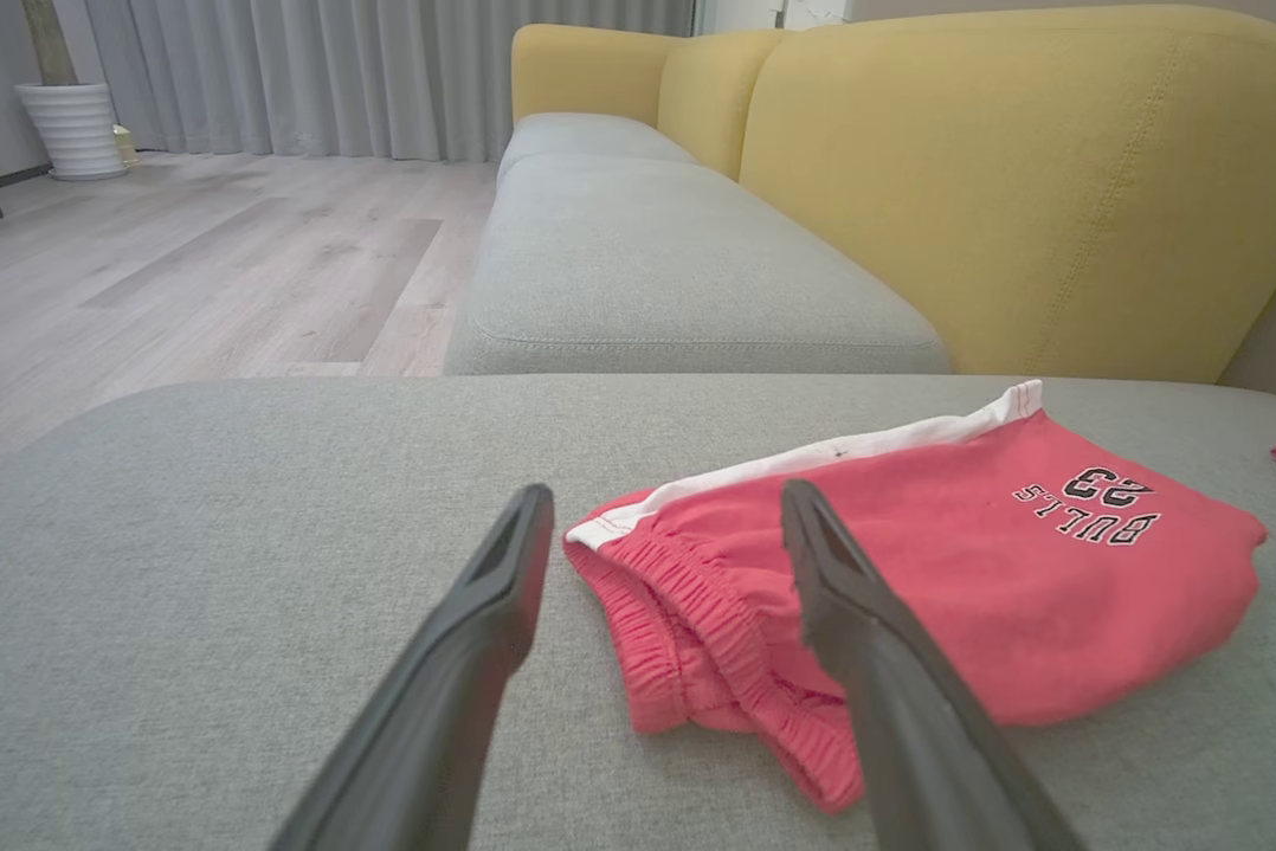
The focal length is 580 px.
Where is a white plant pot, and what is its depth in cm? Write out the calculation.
Pixel: (71, 109)
Edge pixels: (40, 136), (113, 120)
Apparent size = √((113 - 40)² + (136 - 120)²) = 75 px
Actual size ≈ 28.4 cm
Depth = focal length · actual size / apparent size = 580 · 28.4 / 75 = 219.6 cm
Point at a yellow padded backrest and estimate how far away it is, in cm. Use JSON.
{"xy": [1059, 162], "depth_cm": 56.5}
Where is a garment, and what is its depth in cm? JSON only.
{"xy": [1065, 565], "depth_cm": 23.3}
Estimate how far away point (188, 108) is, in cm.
294.5
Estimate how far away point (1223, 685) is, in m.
0.221
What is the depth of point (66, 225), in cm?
181.5
